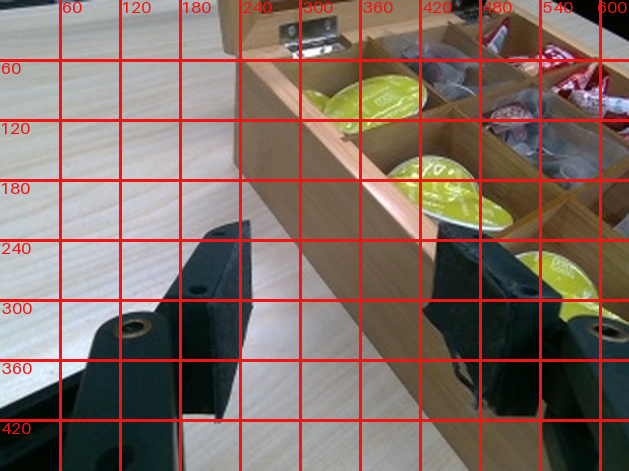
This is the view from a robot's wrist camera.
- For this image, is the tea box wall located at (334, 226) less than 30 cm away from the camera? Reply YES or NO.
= YES
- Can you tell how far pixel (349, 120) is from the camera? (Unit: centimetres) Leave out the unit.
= 21.6
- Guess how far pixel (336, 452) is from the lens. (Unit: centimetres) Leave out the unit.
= 17.3
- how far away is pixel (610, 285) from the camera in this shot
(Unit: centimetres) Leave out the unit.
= 17.8
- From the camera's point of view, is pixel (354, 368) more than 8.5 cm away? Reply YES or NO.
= YES
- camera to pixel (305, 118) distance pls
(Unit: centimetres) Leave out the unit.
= 18.9
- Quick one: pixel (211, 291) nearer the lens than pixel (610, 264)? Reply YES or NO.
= YES
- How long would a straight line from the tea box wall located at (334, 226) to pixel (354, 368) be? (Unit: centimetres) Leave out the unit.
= 6.6
